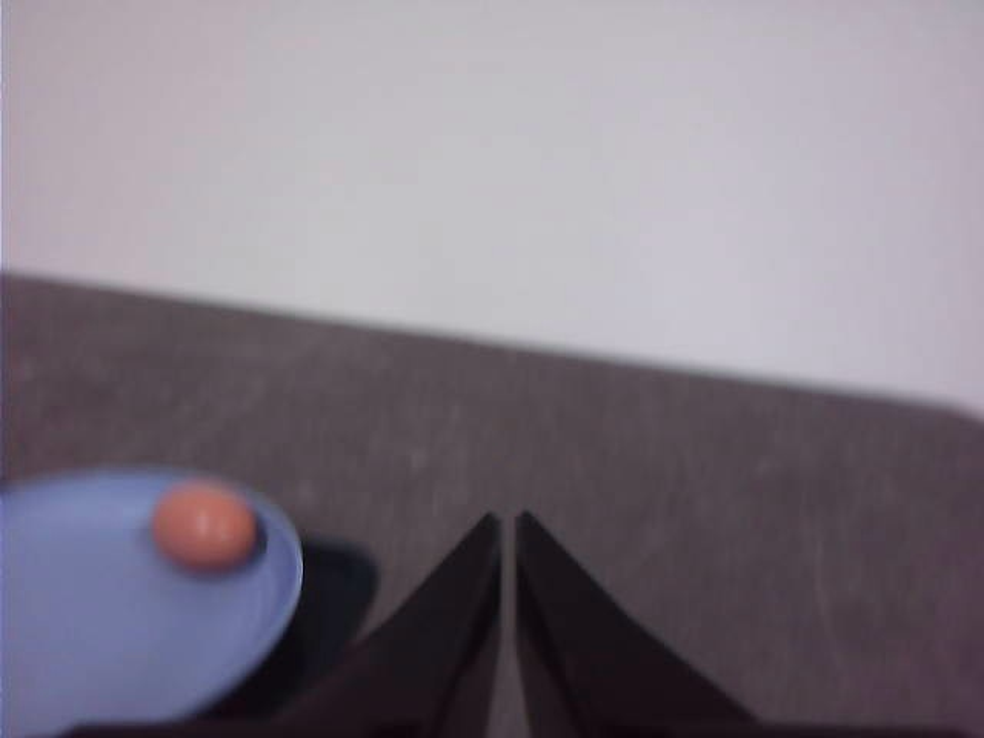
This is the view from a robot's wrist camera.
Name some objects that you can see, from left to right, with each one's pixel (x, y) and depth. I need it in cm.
blue plate: [97, 626], 33.2 cm
orange ball: [206, 525], 35.5 cm
black object: [339, 586], 38.0 cm

